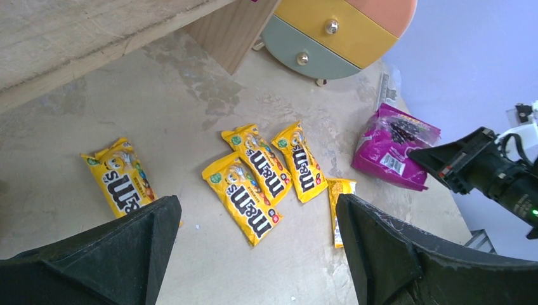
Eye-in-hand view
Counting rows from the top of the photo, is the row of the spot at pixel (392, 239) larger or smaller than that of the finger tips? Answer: larger
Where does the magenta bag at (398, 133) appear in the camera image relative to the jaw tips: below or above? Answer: above
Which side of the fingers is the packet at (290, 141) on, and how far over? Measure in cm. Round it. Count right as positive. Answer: 3
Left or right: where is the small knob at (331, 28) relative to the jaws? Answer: right
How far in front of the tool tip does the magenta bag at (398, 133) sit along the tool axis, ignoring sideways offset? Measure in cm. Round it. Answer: 28
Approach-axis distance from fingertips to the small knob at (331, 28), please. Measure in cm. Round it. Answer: 35
